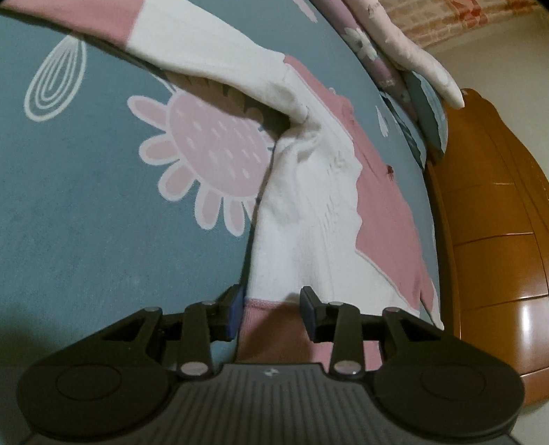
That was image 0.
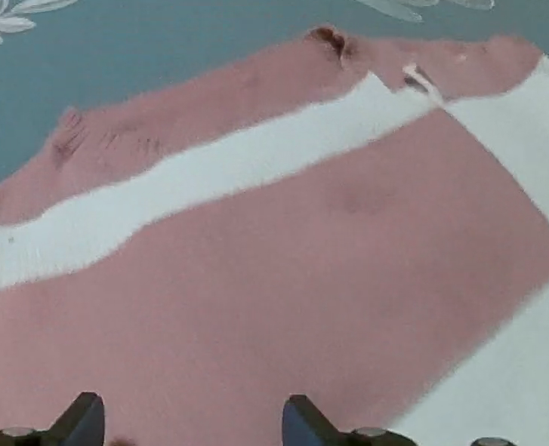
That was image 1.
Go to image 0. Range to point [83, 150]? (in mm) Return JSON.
{"result_mm": 104}
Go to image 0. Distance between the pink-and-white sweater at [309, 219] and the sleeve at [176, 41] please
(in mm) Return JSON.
{"result_mm": 180}
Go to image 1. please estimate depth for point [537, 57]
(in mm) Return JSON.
{"result_mm": 408}
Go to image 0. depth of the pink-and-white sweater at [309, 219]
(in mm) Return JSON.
{"result_mm": 209}
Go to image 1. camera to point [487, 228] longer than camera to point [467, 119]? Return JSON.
{"result": false}
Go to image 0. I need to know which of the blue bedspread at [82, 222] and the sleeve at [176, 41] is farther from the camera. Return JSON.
{"result": "sleeve"}
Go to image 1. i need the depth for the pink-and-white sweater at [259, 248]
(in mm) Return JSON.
{"result_mm": 243}
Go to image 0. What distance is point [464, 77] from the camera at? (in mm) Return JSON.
{"result_mm": 1412}
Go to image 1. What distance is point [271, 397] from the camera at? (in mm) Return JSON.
{"result_mm": 198}
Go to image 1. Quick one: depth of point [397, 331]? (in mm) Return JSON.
{"result_mm": 230}
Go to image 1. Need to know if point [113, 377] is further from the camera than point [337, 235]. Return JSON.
{"result": false}
